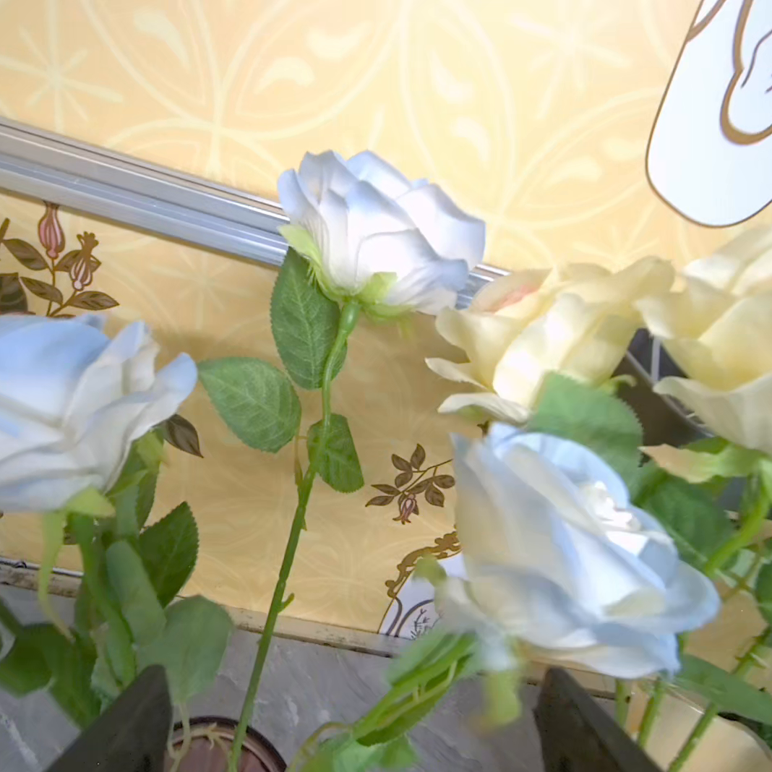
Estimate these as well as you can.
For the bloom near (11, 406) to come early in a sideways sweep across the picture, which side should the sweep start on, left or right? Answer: left
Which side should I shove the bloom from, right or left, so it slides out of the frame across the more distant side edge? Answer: left
